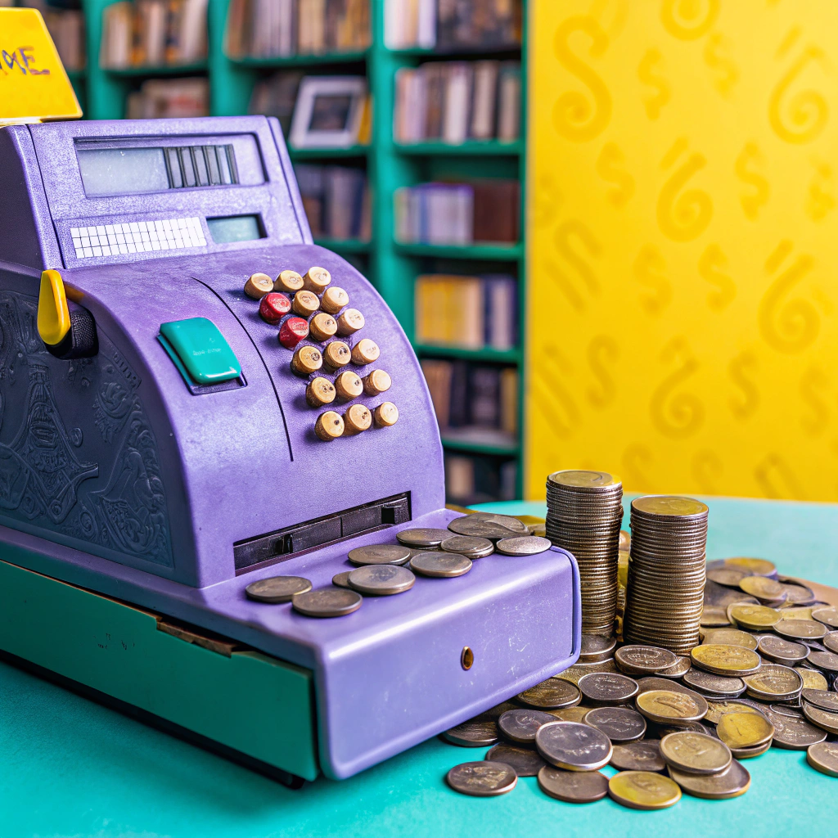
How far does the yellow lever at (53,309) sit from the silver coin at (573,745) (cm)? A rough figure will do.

22

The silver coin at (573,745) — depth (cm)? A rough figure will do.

49

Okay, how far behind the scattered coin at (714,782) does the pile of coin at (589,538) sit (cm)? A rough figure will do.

8

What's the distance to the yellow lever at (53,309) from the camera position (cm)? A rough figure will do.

50

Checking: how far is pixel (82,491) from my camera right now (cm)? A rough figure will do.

53

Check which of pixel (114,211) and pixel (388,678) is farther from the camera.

pixel (114,211)

